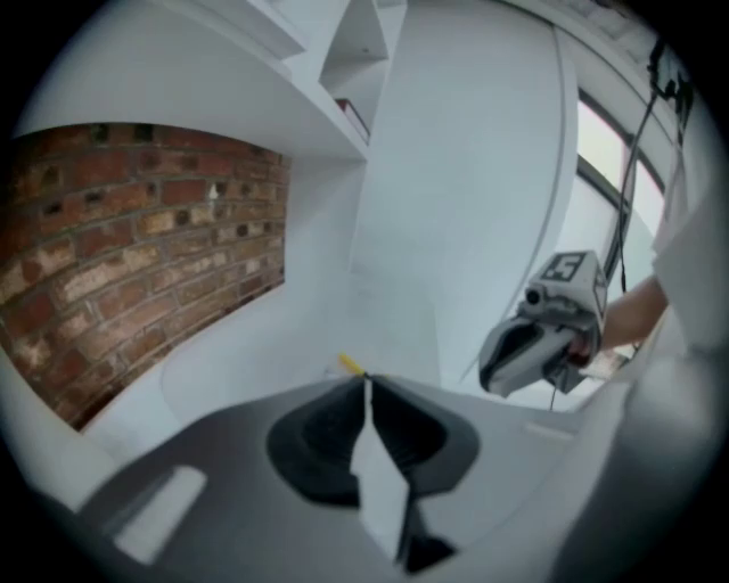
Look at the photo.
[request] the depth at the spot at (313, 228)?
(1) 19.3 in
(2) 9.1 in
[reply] 1
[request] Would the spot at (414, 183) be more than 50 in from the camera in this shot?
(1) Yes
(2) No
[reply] 2
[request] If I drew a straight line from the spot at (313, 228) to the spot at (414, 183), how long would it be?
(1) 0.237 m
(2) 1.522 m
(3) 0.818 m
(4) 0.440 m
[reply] 4
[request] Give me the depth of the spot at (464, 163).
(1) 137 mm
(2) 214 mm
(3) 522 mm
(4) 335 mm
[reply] 3
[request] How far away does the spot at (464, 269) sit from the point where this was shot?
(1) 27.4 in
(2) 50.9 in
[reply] 1
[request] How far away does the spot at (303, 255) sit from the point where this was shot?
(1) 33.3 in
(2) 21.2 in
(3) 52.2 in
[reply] 2
